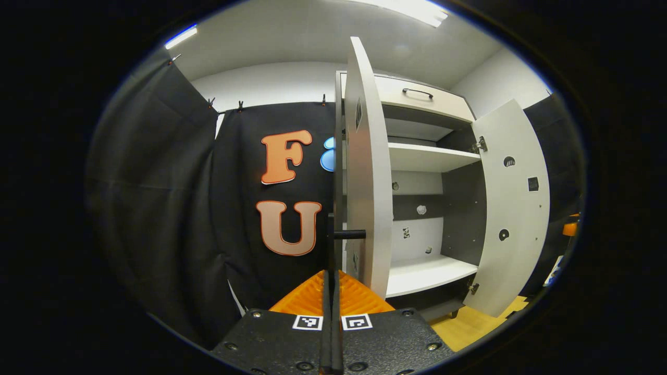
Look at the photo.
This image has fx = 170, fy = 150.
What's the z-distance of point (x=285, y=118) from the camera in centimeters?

37.5

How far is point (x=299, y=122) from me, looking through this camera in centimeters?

37.4

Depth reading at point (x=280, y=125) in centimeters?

37.5

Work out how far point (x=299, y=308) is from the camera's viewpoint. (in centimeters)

6.4

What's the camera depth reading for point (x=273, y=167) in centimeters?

36.9

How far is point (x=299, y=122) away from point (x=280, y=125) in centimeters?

5.0

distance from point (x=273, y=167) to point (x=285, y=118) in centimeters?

14.7

